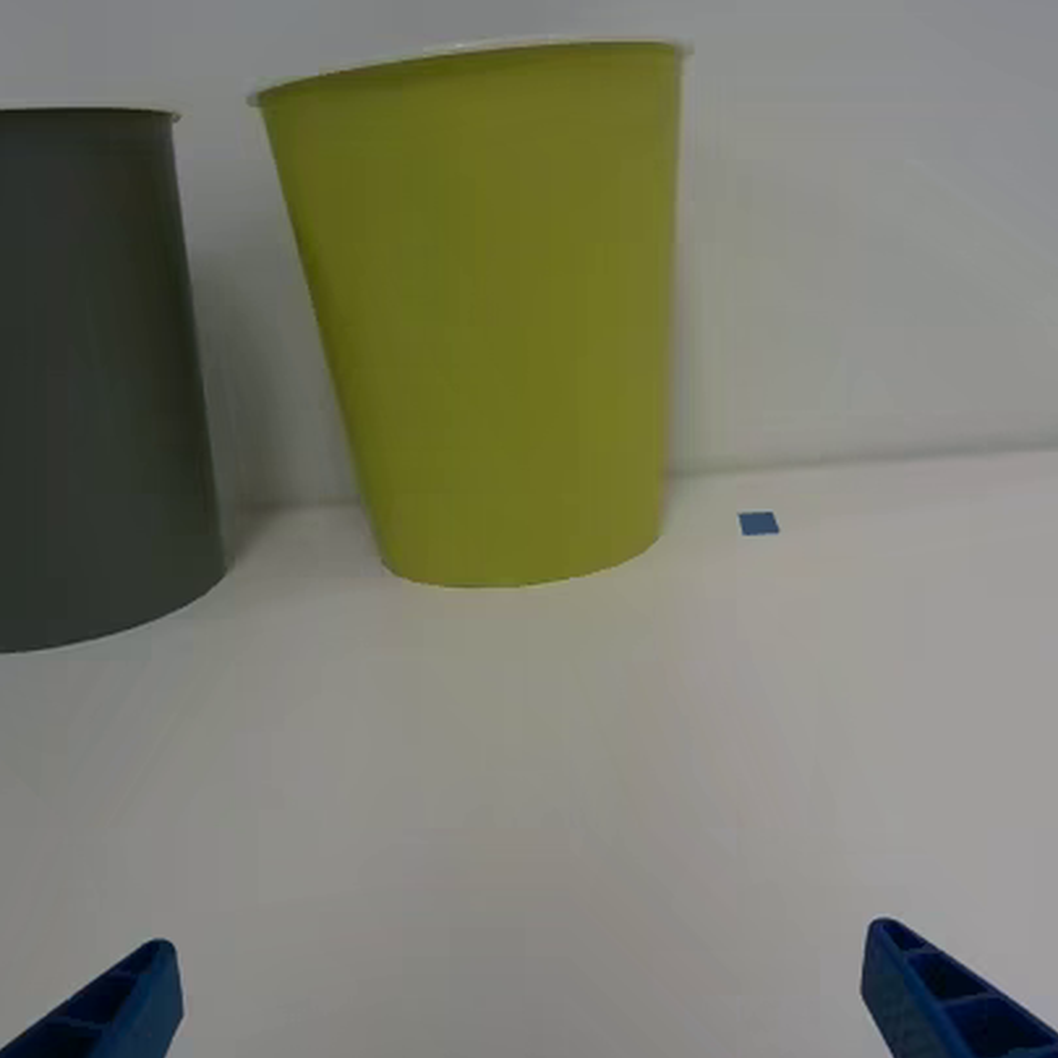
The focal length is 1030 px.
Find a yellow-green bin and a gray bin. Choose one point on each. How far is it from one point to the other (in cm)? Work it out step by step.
Yellow-green bin: at (489, 291), depth ≈ 43.7 cm
Gray bin: at (56, 437), depth ≈ 45.6 cm
Difference across the image ≈ 20.3 cm
Depth difference = 45.6 − 43.7 = 1.9 cm
Total distance = √(difference across the image² + depth difference²) = √(20.3² + 1.9²) = 20.4 cm
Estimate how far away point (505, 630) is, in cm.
45.5
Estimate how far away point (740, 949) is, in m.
0.256
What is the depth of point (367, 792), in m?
0.342
